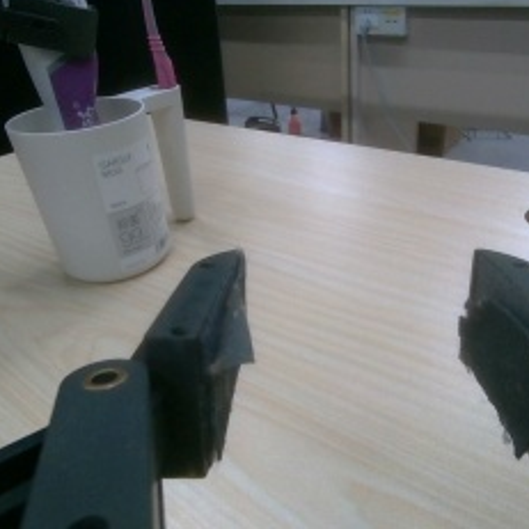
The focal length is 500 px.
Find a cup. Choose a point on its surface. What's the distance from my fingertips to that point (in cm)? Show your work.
Where the fingertips would meet: at (352, 292), depth: about 11.2 cm
Cup: at (104, 191), depth: about 27.7 cm
Ahead = object depth - fingertip depth = 27.7 - 11.2 = 16.5 cm
Right of the fingertips: about -12.5 cm
Down from the fingertips: about -4.4 cm
Straight-line distance = sqrt(ahead^2 + right^2 + down^2) = sqrt(16.5^2 + (-12.5)^2 + (-4.4)^2) = 21.2 cm
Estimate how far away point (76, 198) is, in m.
0.276
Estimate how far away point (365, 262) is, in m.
0.317
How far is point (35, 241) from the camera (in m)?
0.364
